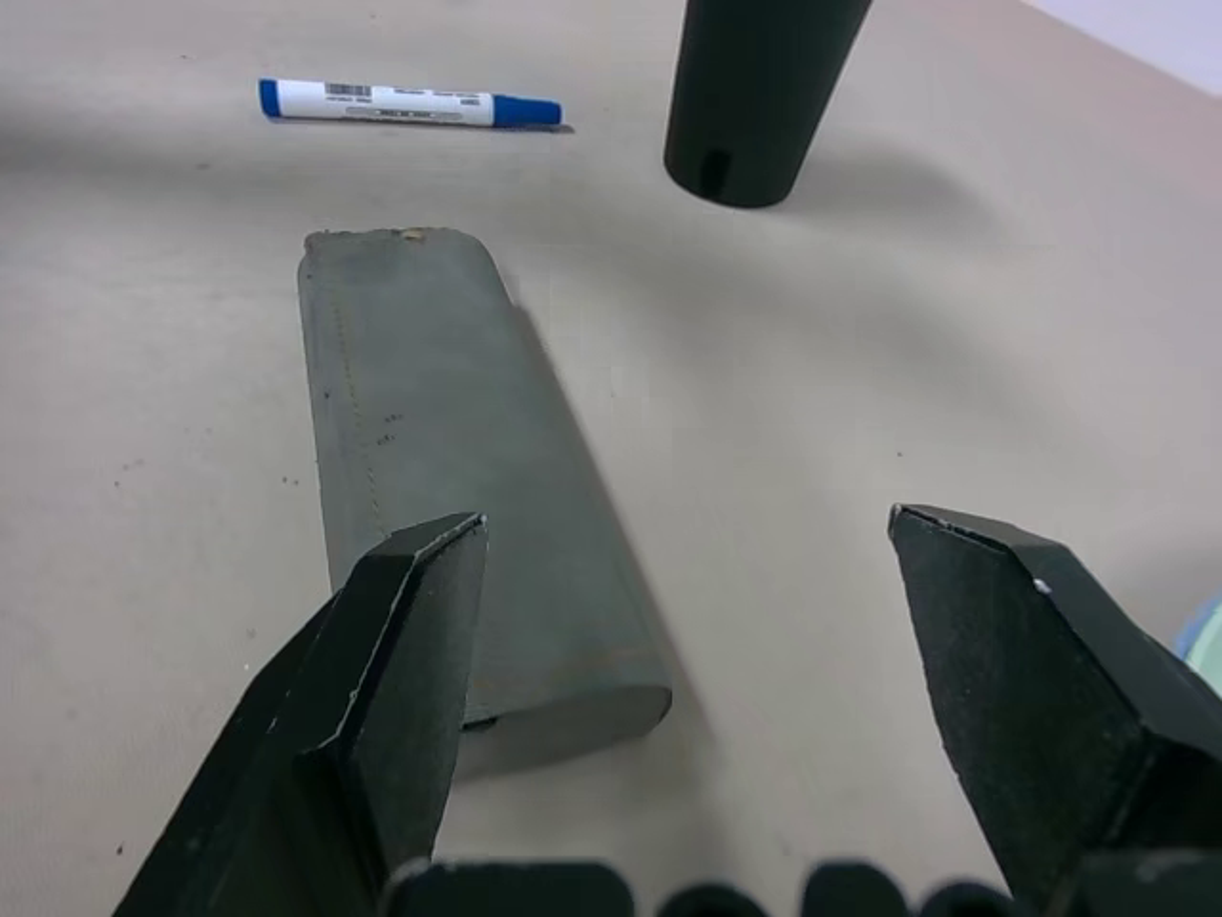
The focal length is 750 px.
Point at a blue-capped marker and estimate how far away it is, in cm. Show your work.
Location: (413, 102)
Endpoints: (259, 98), (563, 111)
Apparent span = √((563 − 259)² + (111 − 98)²) = 304 px
Physical span ≈ 12.7 cm
Depth = focal length × physical span ÷ apparent span = 750 × 12.7 ÷ 304 = 31.3 cm
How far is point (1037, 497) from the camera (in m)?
0.229
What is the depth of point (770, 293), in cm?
27.9
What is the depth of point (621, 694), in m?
0.138
